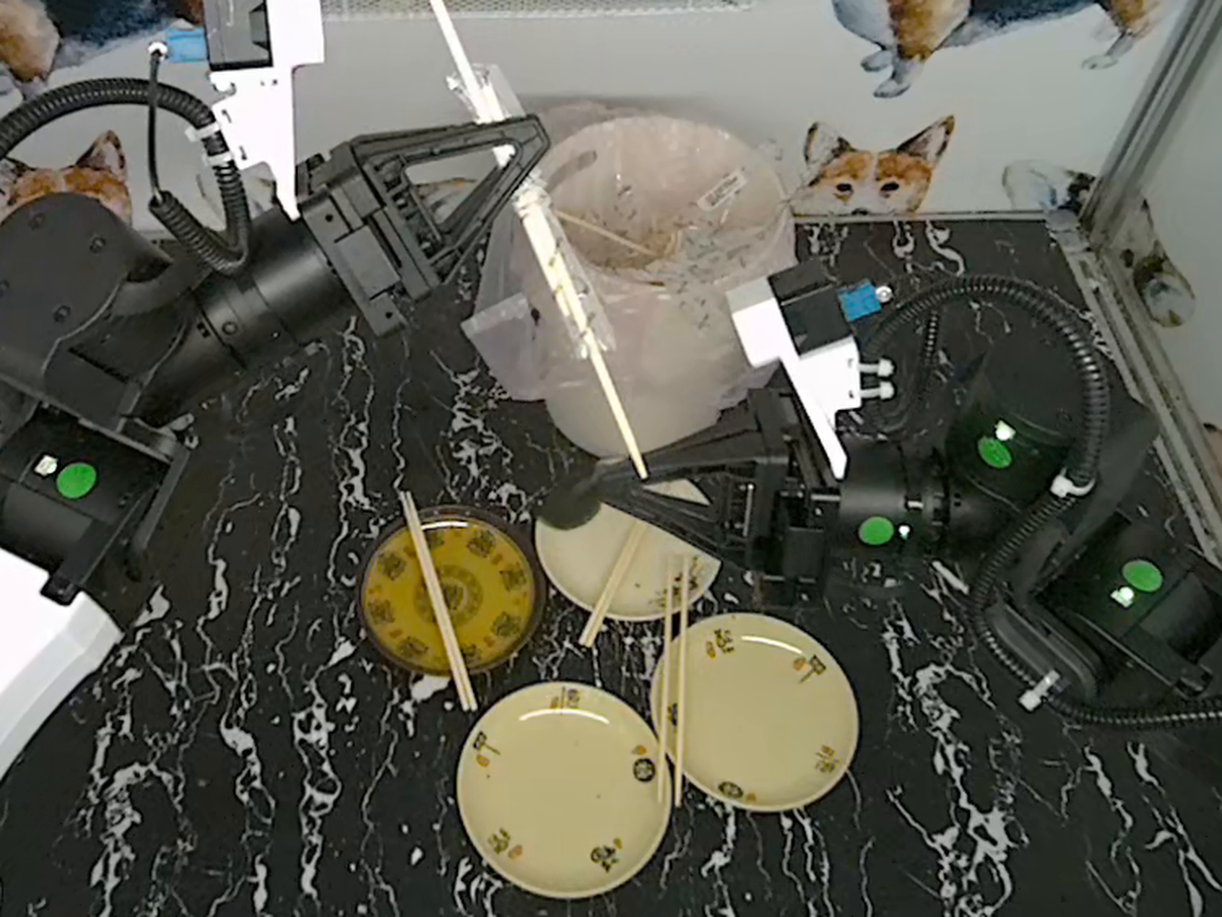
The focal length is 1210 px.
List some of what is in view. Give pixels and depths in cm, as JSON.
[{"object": "bare wooden chopsticks pair", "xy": [457, 659], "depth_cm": 92.0}, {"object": "dark yellow patterned plate", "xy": [493, 584], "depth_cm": 98.3}]
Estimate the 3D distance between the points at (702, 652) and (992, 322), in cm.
47.5
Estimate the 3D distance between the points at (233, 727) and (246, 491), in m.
0.208
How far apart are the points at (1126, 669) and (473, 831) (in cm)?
48.7
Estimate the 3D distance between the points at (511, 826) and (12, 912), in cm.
34.7
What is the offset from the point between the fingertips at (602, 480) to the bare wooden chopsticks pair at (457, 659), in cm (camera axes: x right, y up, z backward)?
-7.7, -17.6, -33.7
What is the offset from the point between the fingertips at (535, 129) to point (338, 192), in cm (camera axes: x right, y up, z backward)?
-7.7, -3.2, 4.9
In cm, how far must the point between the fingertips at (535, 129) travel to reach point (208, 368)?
16.8
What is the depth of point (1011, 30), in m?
1.122
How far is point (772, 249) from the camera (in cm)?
88.9
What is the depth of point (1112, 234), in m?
1.268
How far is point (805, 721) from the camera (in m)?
0.907
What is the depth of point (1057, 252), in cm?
123.4
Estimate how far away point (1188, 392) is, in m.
1.167
